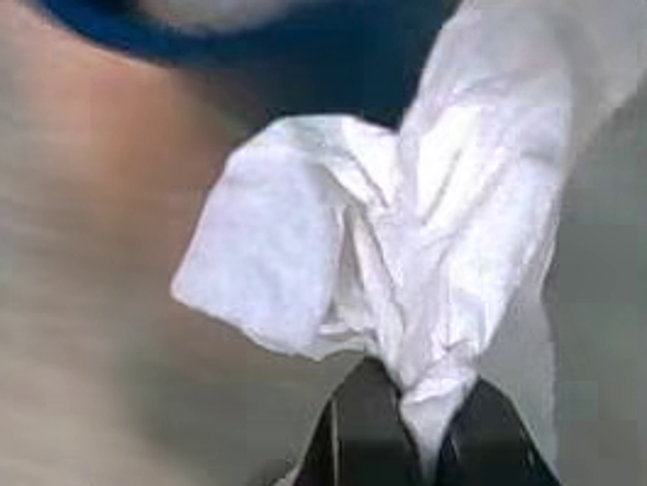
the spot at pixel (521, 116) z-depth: 10.2cm
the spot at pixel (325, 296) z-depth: 11.1cm
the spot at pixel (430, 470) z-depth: 8.6cm
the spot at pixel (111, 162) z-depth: 78.3cm
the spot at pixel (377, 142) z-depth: 11.3cm
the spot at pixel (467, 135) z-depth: 10.4cm
